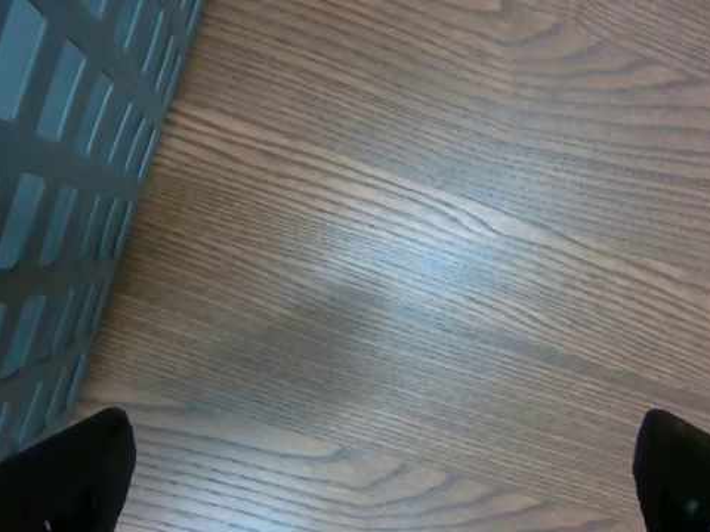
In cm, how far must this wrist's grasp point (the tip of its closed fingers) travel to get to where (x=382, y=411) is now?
19.8

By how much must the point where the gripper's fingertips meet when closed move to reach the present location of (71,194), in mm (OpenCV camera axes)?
(-101, -59, 74)

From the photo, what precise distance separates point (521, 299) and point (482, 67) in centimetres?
14.3

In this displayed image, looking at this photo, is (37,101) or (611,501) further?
(611,501)

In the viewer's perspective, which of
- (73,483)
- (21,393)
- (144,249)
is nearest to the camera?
(73,483)

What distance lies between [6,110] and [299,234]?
6.77 inches

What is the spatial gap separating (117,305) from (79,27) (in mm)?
174

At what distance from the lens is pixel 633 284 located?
0.294 metres

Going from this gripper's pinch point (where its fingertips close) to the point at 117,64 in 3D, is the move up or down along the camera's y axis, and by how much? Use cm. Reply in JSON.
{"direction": "up", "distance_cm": 10.5}

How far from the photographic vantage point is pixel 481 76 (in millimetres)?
286

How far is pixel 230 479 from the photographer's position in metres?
0.282

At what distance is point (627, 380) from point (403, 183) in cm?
18.9

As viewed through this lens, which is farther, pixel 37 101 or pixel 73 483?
pixel 37 101

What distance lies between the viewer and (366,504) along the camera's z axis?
28.7cm

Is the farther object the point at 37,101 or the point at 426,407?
the point at 426,407

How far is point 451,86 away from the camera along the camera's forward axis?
0.285 metres

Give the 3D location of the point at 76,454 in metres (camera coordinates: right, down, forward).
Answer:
(-0.044, 0.030, 0.077)

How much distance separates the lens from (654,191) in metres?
0.294

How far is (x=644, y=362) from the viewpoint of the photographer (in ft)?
0.968

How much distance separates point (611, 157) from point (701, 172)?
0.063m

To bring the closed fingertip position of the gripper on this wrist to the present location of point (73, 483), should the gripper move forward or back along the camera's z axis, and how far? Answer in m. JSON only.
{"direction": "back", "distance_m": 0.021}

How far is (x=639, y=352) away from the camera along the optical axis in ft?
0.968

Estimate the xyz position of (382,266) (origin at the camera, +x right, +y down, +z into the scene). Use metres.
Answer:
(0.016, 0.000, 0.284)

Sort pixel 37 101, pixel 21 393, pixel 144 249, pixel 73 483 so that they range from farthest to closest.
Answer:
pixel 144 249 > pixel 21 393 > pixel 37 101 > pixel 73 483

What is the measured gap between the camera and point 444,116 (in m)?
0.285

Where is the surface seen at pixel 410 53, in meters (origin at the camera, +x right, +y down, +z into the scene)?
(0.033, -0.126, 0.283)

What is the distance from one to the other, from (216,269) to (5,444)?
126 millimetres
